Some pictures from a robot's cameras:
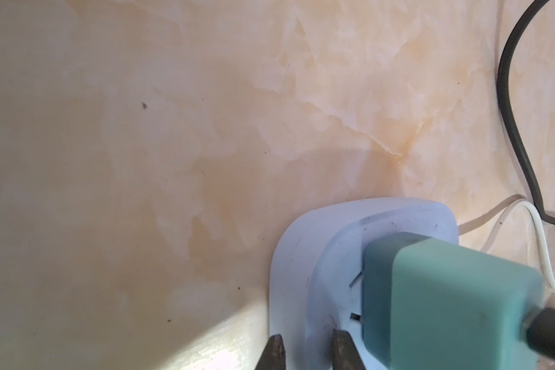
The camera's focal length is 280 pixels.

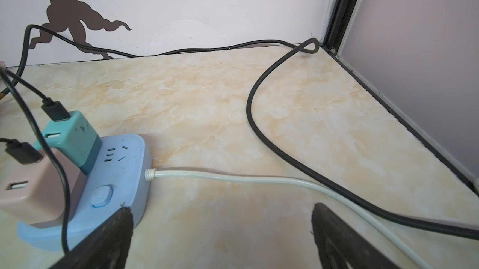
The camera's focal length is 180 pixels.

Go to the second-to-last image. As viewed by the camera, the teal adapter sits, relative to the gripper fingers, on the right.
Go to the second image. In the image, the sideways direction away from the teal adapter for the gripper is right.
